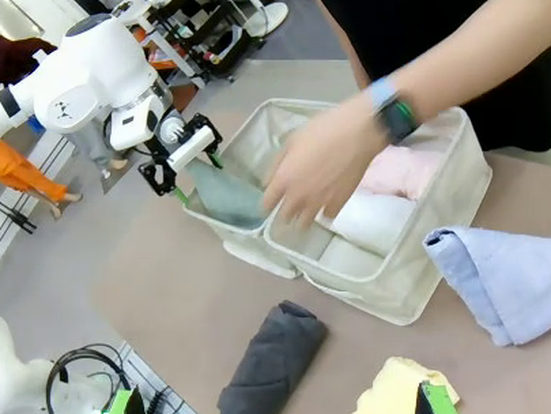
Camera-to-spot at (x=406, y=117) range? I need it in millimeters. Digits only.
489
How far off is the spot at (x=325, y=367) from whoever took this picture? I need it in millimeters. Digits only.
747
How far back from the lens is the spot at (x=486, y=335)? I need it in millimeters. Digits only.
591
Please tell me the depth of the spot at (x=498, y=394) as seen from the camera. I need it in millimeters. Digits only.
543
